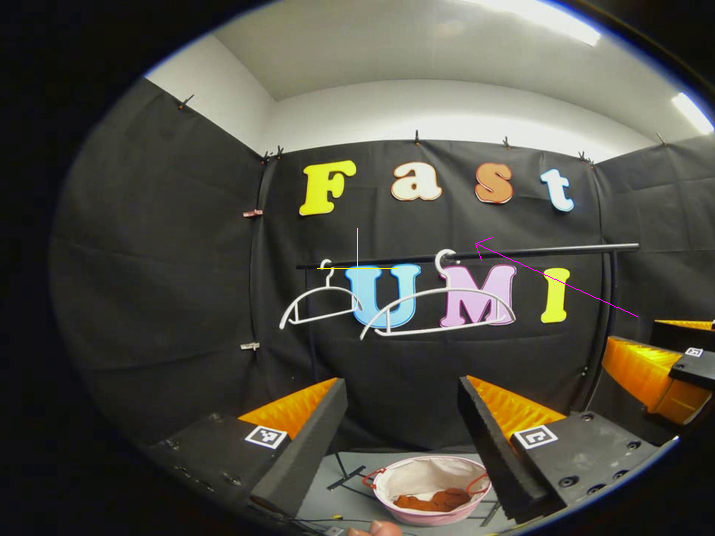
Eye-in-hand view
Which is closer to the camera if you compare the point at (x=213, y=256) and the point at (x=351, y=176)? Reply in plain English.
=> Of the point at (x=213, y=256) and the point at (x=351, y=176), the one in front from the camera's view is the point at (x=213, y=256).
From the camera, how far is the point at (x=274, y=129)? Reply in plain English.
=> Measured from the camera, the point at (x=274, y=129) is 1.400 meters away.
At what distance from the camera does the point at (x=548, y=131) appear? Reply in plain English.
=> The camera sees the point at (x=548, y=131) at a depth of 0.858 meters.
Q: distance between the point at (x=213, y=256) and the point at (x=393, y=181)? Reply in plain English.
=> Measured point to point, the point at (x=213, y=256) and the point at (x=393, y=181) are 0.928 meters apart.
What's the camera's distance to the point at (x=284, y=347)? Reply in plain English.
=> Along the camera's viewing axis, the point at (x=284, y=347) is 1.095 meters out.
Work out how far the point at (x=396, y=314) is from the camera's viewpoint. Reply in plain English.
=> The point at (x=396, y=314) sits 1.005 meters from the camera.
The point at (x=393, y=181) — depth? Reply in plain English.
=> Seen from the camera, the point at (x=393, y=181) lies at a depth of 1.079 meters.
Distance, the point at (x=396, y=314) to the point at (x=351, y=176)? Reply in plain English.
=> Measured point to point, the point at (x=396, y=314) and the point at (x=351, y=176) are 0.790 meters apart.
